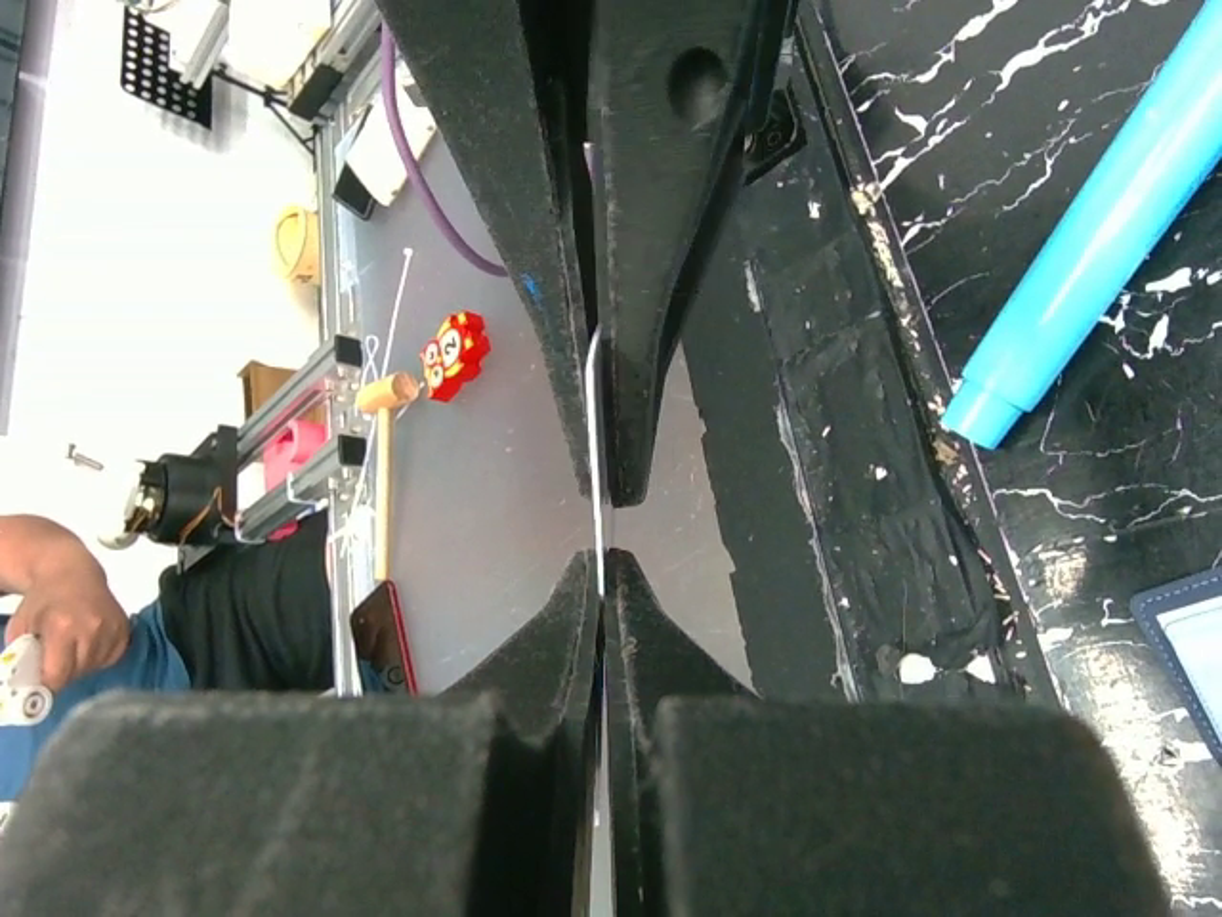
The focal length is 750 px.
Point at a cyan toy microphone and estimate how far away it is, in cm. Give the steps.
Location: (1087, 211)
Endpoints: (1070, 206), (1146, 257)
Apparent size = √((1146 − 1070)² + (257 − 206)²) = 92 px
Actual size ≈ 3.3 cm
Distance from the camera = focal length × actual size / apparent size = 750 × 3.3 / 92 = 26.9 cm
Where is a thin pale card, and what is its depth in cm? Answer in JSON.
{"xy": [594, 425], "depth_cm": 13.2}
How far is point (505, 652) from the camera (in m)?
0.091
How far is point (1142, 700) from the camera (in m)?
0.272
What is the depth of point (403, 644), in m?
0.626
